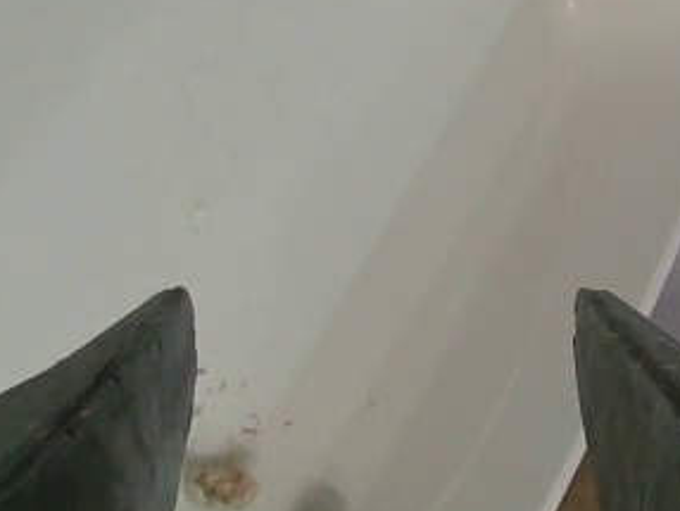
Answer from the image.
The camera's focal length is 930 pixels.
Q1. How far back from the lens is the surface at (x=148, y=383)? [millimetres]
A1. 125 millimetres

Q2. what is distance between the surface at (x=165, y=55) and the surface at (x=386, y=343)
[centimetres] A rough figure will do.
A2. 16 centimetres

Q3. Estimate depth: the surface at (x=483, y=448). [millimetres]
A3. 412 millimetres

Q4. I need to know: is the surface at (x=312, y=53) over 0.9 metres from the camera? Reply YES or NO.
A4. NO

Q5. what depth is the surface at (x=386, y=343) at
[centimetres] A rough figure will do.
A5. 43 centimetres

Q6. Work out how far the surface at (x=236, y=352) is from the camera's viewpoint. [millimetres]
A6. 382 millimetres

